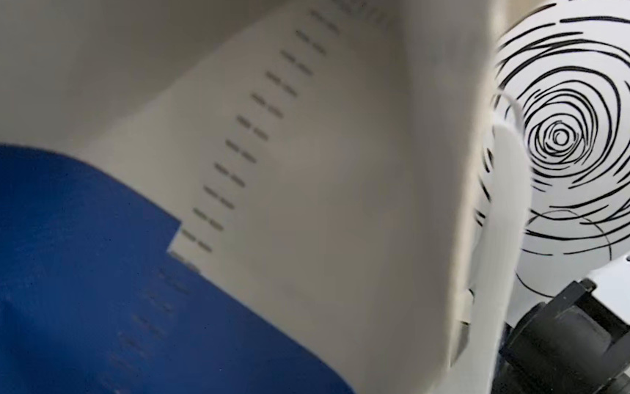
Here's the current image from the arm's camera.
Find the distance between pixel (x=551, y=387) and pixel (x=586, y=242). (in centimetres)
37.0
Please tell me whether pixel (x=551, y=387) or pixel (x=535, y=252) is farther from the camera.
pixel (x=535, y=252)
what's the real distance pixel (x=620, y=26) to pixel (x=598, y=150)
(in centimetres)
13.8
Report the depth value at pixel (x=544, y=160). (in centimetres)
69.7
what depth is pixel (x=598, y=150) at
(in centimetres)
67.2
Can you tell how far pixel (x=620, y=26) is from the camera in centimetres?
65.1
